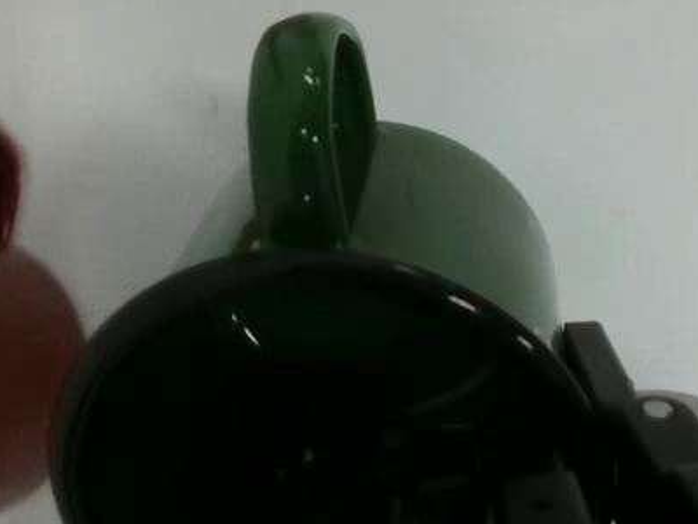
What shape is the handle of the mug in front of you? It's a rounded, curved loop.
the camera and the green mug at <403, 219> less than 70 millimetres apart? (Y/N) N.
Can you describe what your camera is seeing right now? I'm looking closely into a glossy, dark green mug whose handle points toward the top of the view, with a pale surface behind it. Part of a reddish object is visible at the left edge. Dark gripper parts show at the lower right, right by the mug's rim.
